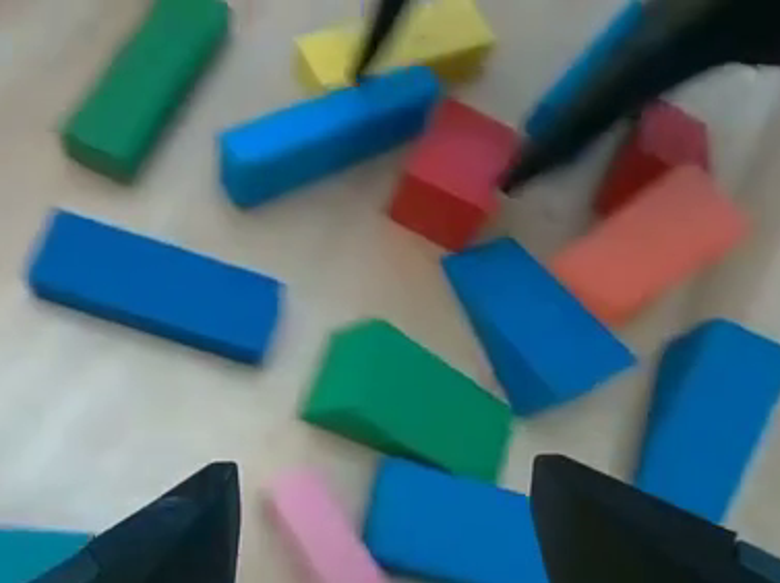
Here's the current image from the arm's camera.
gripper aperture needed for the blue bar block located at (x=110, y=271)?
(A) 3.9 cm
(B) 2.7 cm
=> (B) 2.7 cm
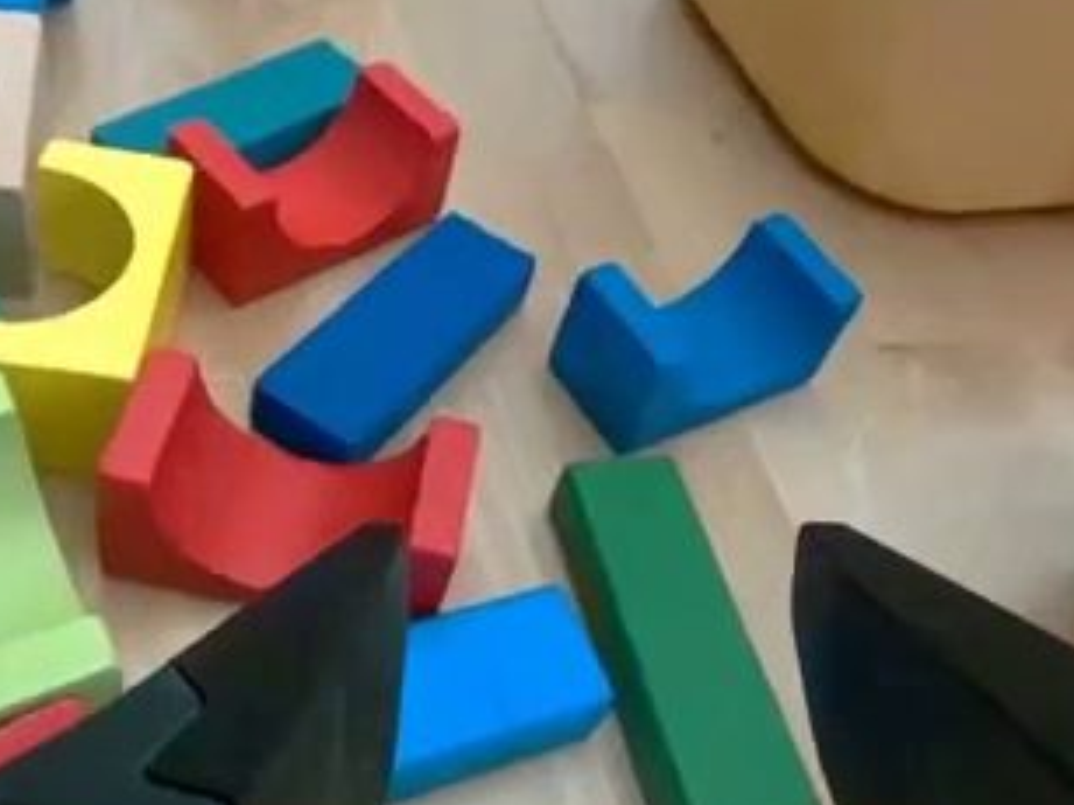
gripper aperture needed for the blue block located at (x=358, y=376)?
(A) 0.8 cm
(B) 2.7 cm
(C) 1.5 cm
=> (B) 2.7 cm
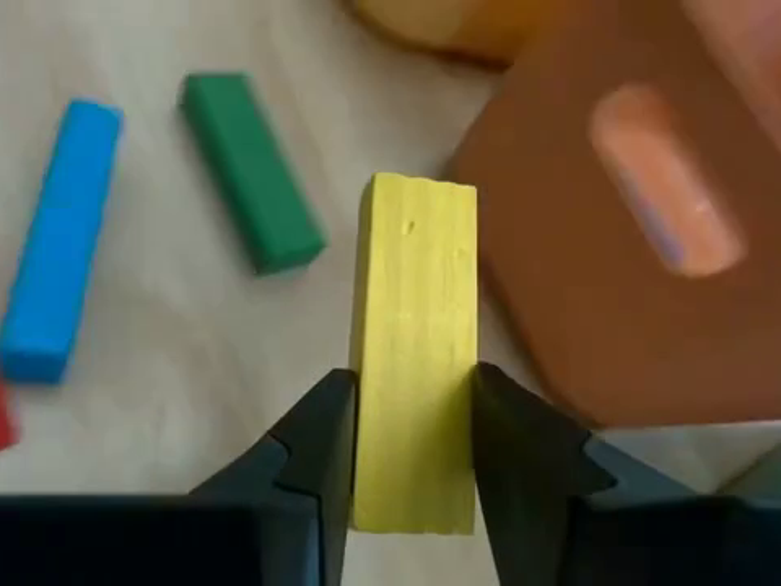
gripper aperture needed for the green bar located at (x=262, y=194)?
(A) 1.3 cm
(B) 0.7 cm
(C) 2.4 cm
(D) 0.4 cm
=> (C) 2.4 cm
